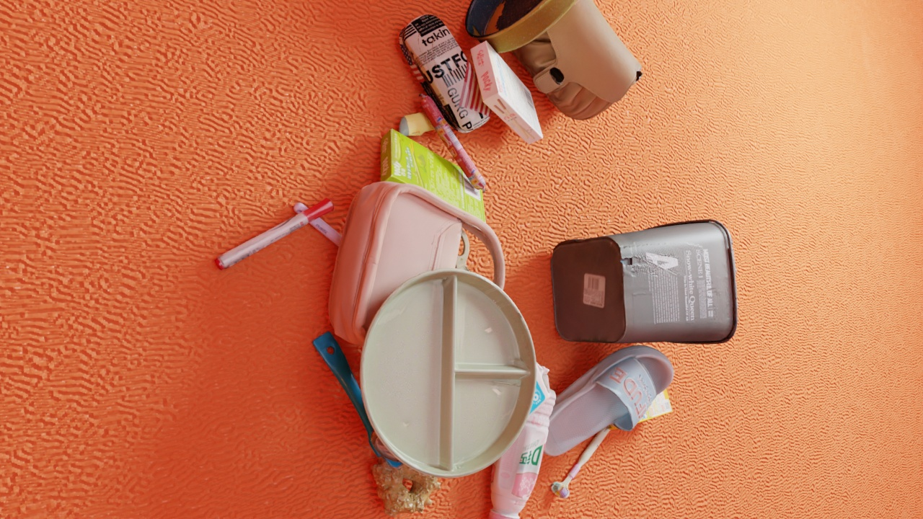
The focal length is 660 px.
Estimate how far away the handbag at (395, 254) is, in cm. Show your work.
Edge pixels: (334, 264), (505, 264)
Physical span ≈ 20.9 cm
Span in pixels = 505 − 334 = 171 px
Depth = focal length × physical span / span in pixels = 660 × 20.9 / 171 = 80.7 cm
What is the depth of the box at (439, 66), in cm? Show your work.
Edge pixels: (411, 20), (480, 127)
Physical span ≈ 17.1 cm
Span in pixels = √((480 − 411)² + (127 − 20)²) = 127 px
Depth = focal length × physical span / span in pixels = 660 × 17.1 / 127 = 88.9 cm
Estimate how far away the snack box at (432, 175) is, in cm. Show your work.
Edge pixels: (381, 152), (482, 192)
Physical span ≈ 14.2 cm
Span in pixels = √((482 − 381)² + (192 − 152)²) = 109 px
Depth = focal length × physical span / span in pixels = 660 × 14.2 / 109 = 86.0 cm
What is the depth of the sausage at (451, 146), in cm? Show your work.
Edge pixels: (420, 94), (483, 190)
Physical span ≈ 15.3 cm
Span in pixels = √((483 − 420)² + (190 − 94)²) = 115 px
Depth = focal length × physical span / span in pixels = 660 × 15.3 / 115 = 87.8 cm
